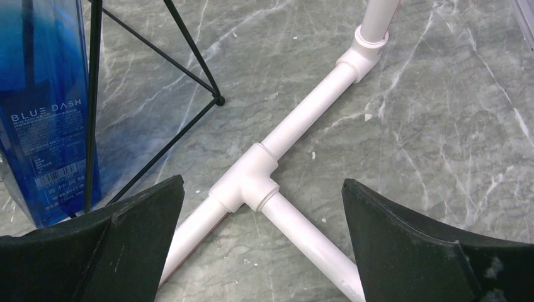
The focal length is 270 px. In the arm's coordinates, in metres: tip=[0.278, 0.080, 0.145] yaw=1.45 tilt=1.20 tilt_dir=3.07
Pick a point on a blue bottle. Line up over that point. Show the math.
Blue bottle: pixel (43, 56)
Where the gripper would land: (279, 207)
Error right in the image ≈ -0.140 m
Error up in the image ≈ 0.081 m
Image right, in the arm's axes = (cos(yaw), sin(yaw)) = (cos(1.45), sin(1.45)) = (0.121, 0.993)
Image up, in the arm's axes = (-sin(yaw), cos(yaw)) = (-0.993, 0.121)
Move = error right × image right + error up × image up = -0.140 × (0.121, 0.993) + 0.081 × (-0.993, 0.121) = (-0.097, -0.129) m
New position = tip + move = (0.278, 0.080) + (-0.097, -0.129) = (0.181, -0.049) m
Distance to move = √((-0.097)² + (-0.129)²) = 0.161 m
Already lined up (within 0.02 m)? 0.161 ≥ 0.02, so no
